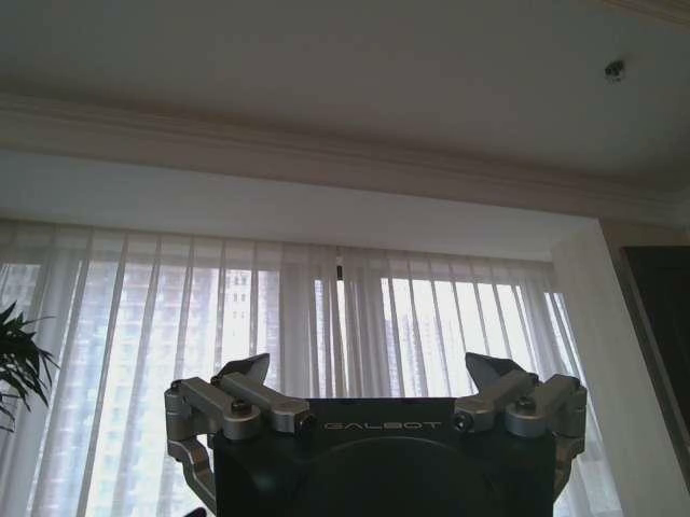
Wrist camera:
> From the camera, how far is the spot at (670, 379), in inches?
78.3 in
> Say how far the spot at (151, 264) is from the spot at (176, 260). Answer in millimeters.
138 mm
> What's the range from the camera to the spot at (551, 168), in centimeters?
241.2 cm
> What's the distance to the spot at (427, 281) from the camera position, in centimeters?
302.8 cm
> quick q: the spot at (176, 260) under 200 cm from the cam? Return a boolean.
false
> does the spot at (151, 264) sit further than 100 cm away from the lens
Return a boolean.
true
